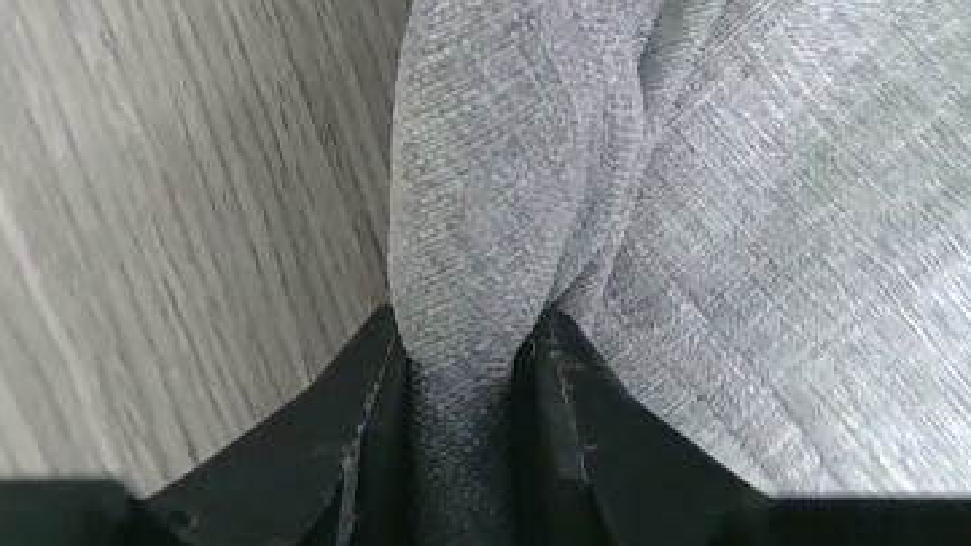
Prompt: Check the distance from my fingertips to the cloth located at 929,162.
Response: about 75 millimeters

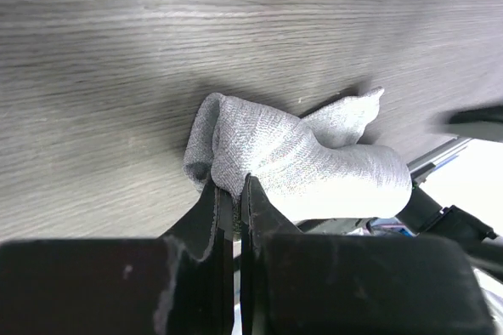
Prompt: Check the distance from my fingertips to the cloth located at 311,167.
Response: about 43 millimeters

